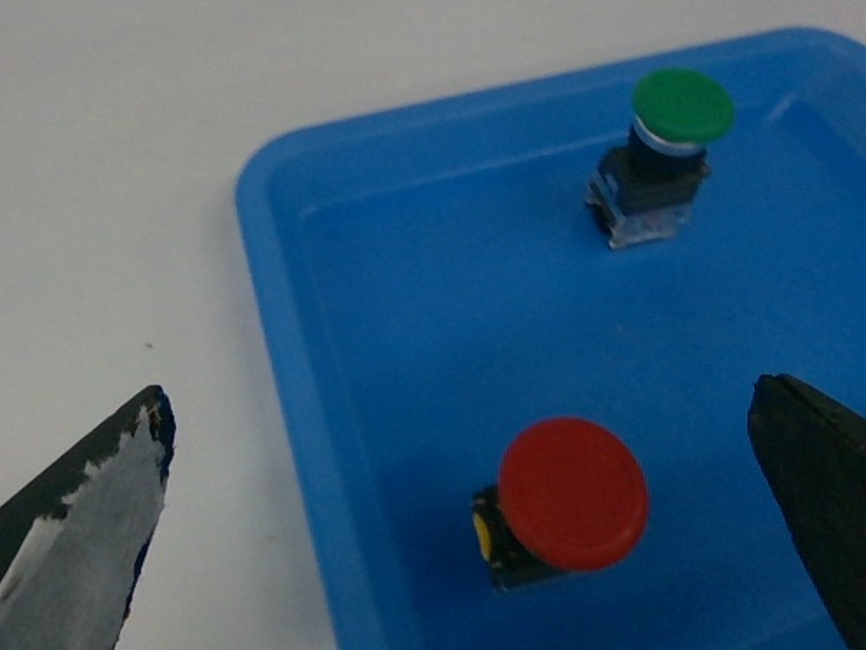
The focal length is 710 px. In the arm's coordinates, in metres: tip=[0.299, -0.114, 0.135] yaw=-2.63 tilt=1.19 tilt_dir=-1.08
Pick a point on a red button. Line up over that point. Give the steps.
Red button: pixel (575, 495)
Spot straight below the gripper: (425, 617)
Offset right in the picture ≈ 0.036 m
Offset up in the picture ≈ 0.014 m
Picture right, in the arm's axes = (cos(yaw), sin(yaw)) = (cos(-2.63), sin(-2.63)) = (-0.872, -0.490)
Picture up, in the arm's axes = (-sin(yaw), cos(yaw)) = (0.490, -0.872)
Move = offset right × picture right + offset up × picture up = 0.036 × (-0.872, -0.490) + 0.014 × (0.490, -0.872) = (-0.025, -0.030) m
Target = tip + move = (0.299, -0.114) + (-0.025, -0.030) = (0.274, -0.144) m
Distance to move = √((-0.025)² + (-0.030)²) = 0.039 m
Lined up before moving (within 0.02 m)? 0.039 ≥ 0.02, so no
